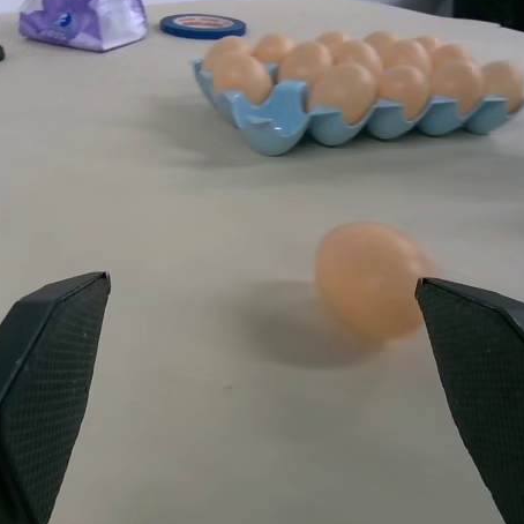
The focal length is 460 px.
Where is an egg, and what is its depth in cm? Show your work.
Location: (349, 89)
Edges: (317, 81), (374, 101)
Size in pixels = √((374 - 317)² + (101 - 81)²) = 60 px
Physical size ≈ 3.9 cm
Distance = focal length · physical size / size in pixels = 460 · 3.9 / 60 = 29.9 cm
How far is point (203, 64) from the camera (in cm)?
34.7
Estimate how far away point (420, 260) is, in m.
0.158
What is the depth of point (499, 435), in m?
0.072
